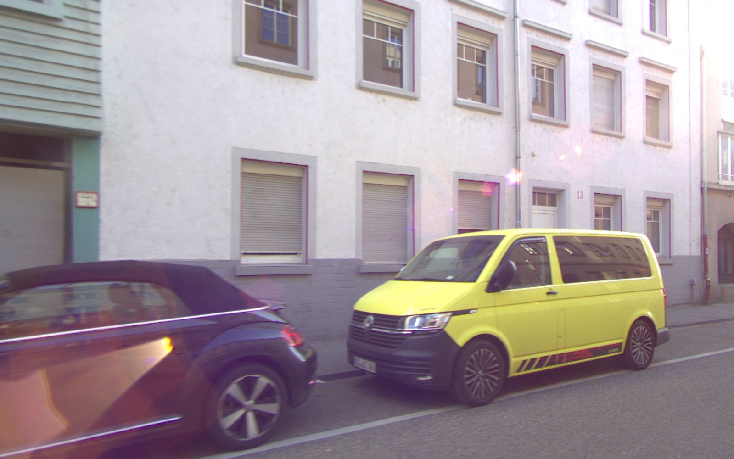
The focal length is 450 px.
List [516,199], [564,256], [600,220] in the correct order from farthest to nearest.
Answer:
1. [600,220]
2. [516,199]
3. [564,256]

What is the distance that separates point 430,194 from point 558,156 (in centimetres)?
393

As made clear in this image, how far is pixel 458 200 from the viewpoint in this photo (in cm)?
952

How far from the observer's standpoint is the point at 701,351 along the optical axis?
6976mm

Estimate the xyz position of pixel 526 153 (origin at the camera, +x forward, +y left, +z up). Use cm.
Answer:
(1025, -362, 164)

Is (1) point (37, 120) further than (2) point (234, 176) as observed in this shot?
No

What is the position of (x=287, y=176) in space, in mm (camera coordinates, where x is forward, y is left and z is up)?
(7658, 1343, 853)

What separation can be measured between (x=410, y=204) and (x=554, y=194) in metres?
4.35

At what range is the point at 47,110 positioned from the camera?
564cm

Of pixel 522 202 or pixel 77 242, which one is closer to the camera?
pixel 77 242

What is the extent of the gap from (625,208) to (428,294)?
9604 millimetres

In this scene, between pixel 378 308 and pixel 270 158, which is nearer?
pixel 378 308

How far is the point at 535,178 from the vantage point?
10.3 meters

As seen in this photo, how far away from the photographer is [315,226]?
25.2ft

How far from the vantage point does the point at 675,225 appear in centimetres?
1299

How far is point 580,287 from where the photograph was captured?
18.5ft

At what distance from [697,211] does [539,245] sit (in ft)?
36.8

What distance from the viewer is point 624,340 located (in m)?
6.03

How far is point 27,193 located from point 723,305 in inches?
632

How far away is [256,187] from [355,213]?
177 centimetres

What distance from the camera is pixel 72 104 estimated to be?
228 inches

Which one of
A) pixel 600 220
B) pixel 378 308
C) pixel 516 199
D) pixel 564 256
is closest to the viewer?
pixel 378 308

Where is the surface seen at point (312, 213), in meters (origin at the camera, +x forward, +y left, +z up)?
(7.64, 0.91, 0.26)
